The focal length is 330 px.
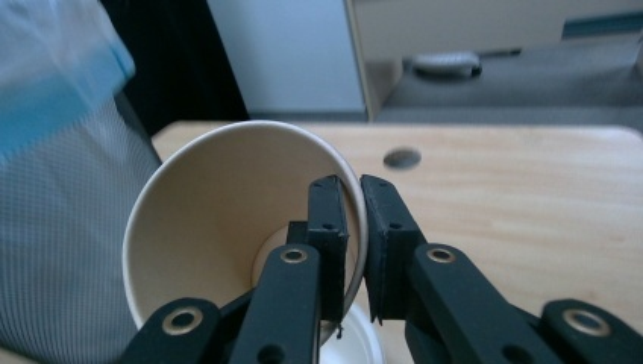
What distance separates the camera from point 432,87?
188.0 cm

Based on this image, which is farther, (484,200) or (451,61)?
(451,61)

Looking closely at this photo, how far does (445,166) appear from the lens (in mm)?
415

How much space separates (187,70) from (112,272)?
1.51m

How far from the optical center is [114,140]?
26.4 cm

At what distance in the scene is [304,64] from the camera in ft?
5.58

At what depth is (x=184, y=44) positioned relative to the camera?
1491mm

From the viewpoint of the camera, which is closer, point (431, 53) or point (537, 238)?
point (537, 238)

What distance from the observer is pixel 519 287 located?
0.27 m

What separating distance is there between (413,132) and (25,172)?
43.9 centimetres

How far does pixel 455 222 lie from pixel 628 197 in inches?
6.28

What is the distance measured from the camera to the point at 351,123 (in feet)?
5.98

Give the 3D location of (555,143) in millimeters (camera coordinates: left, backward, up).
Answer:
(-287, -398, 48)

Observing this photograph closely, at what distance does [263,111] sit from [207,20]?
664 mm

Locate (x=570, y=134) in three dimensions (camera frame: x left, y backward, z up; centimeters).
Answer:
(-31.1, -40.4, 6.0)

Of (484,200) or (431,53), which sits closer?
(484,200)

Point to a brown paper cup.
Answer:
[229, 220]

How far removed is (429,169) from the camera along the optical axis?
0.42 metres
